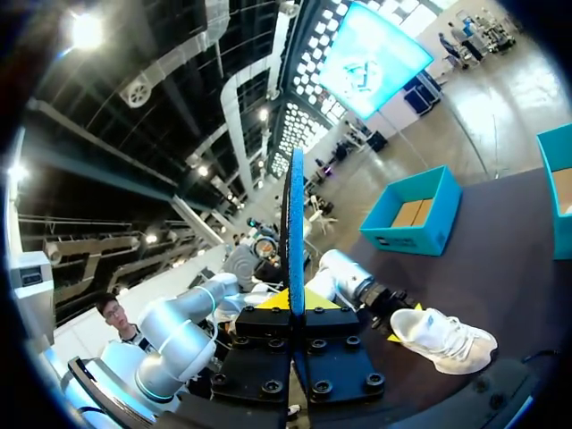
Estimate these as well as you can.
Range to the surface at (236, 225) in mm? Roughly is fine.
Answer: 7054 mm
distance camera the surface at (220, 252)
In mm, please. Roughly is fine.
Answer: 5728 mm
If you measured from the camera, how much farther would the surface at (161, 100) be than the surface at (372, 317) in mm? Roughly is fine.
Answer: 2287 mm
